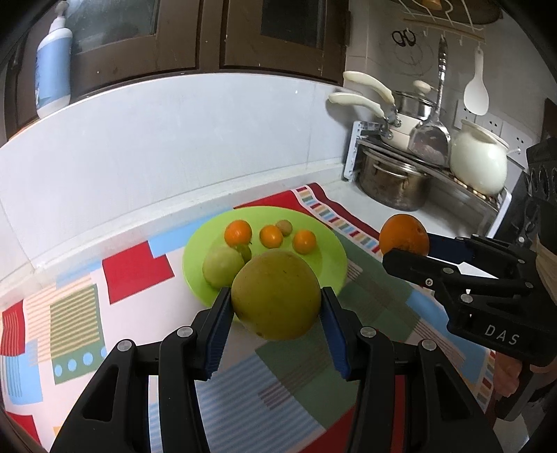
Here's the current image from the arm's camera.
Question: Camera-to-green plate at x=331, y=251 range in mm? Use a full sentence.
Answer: The camera sees the green plate at x=331, y=251 at a depth of 297 mm.

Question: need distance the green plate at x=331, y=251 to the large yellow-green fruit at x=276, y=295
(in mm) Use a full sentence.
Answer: Going straight from the green plate at x=331, y=251 to the large yellow-green fruit at x=276, y=295 covers 216 mm.

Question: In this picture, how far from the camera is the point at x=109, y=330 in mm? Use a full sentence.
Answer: The scene depth at the point at x=109, y=330 is 181 mm.

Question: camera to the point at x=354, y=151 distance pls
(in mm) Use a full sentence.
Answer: Looking through the camera, the point at x=354, y=151 is about 478 mm away.

